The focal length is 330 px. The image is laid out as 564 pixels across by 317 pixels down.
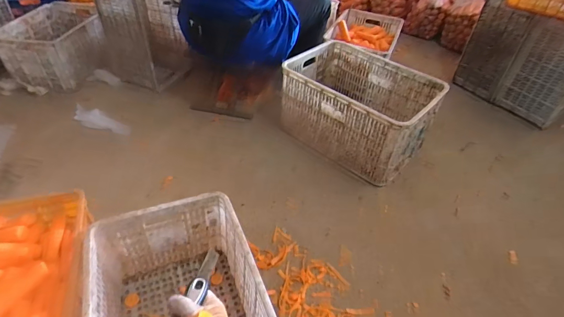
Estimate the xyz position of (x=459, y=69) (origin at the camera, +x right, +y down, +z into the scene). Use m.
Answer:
(0.847, -0.423, 1.586)

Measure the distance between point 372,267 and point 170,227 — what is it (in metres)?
0.636

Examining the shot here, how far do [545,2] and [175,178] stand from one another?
1502mm

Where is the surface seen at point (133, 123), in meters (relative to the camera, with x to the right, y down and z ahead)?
(-0.654, -0.155, 1.461)

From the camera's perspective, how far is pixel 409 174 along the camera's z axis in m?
1.316

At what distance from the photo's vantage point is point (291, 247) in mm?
1092

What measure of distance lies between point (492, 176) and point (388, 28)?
0.885 metres

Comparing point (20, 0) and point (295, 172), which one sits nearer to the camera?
point (295, 172)

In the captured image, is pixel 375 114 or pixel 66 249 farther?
pixel 375 114

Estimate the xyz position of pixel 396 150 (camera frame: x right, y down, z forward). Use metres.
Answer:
(0.391, -0.028, 1.136)

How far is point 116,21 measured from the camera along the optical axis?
1456 millimetres

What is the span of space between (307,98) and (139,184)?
0.713 metres

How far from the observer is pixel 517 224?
3.544ft

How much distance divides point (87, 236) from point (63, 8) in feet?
5.061

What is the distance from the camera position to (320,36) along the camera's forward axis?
157.0 cm

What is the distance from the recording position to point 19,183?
3.856 ft

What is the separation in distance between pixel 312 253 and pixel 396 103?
2.357 feet

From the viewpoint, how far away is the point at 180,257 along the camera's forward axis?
100.6 cm

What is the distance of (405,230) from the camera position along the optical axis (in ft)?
3.815

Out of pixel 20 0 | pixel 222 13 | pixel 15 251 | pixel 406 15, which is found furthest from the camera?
pixel 406 15

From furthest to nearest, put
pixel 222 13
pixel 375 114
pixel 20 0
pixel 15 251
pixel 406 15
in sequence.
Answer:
pixel 406 15 → pixel 20 0 → pixel 222 13 → pixel 375 114 → pixel 15 251

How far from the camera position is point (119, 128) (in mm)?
1443

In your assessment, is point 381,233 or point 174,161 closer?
point 381,233
